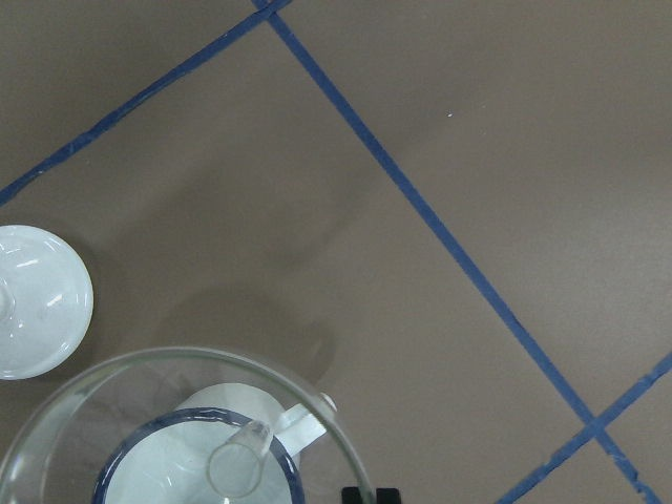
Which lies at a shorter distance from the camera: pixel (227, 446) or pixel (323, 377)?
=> pixel (227, 446)
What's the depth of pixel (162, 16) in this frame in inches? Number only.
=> 14.6
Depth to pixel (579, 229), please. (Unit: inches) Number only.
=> 14.5
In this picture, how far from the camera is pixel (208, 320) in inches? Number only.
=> 14.0
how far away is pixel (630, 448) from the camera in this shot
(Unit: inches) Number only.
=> 14.2
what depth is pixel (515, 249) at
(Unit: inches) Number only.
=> 14.4
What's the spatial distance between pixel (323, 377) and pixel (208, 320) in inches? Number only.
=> 3.7
